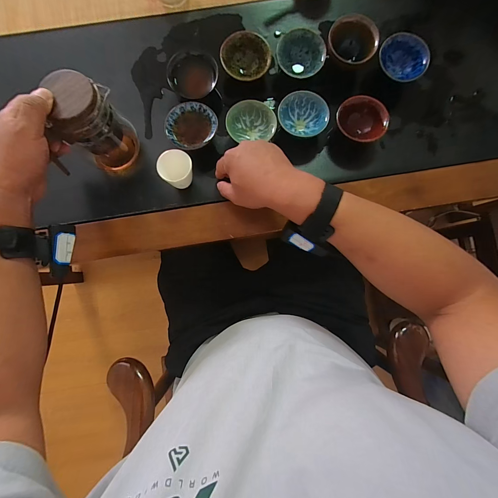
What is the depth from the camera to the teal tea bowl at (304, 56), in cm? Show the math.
Edges: (275, 54), (326, 54)
Actual size across the line of sight ≈ 9.1 cm
Size in the image = 326 − 275 = 51 px
Focal length ≈ 260 px
Distance from the camera = focal length × actual size ÷ size in the image = 260 × 9.1 ÷ 51 = 46.4 cm
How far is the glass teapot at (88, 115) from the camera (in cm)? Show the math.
Edges: (39, 87), (139, 147)
Actual size across the line of sight ≈ 17.6 cm
Size in the image = √((139 − 39)² + (147 − 87)²) = 117 px
Distance from the camera = focal length × actual size ÷ size in the image = 260 × 17.6 ÷ 117 = 39.1 cm
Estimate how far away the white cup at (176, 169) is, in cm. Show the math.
Edges: (175, 149), (175, 188)
Actual size across the line of sight ≈ 6.5 cm
Size in the image = 188 − 149 = 39 px
Distance from the camera = focal length × actual size ÷ size in the image = 260 × 6.5 ÷ 39 = 43.3 cm
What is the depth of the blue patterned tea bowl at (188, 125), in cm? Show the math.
Edges: (164, 125), (218, 125)
Actual size across the line of sight ≈ 9.3 cm
Size in the image = 218 − 164 = 54 px
Distance from the camera = focal length × actual size ÷ size in the image = 260 × 9.3 ÷ 54 = 44.8 cm
